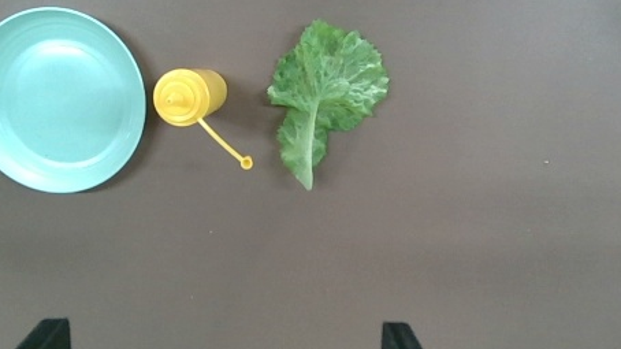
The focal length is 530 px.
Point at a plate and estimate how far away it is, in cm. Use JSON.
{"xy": [54, 85], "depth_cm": 58.3}
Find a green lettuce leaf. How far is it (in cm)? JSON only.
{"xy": [331, 81], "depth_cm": 55.4}
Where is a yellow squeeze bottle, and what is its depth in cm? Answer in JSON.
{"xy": [188, 95], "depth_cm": 43.1}
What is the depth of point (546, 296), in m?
0.599
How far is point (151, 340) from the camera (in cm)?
62.8
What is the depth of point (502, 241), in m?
0.592
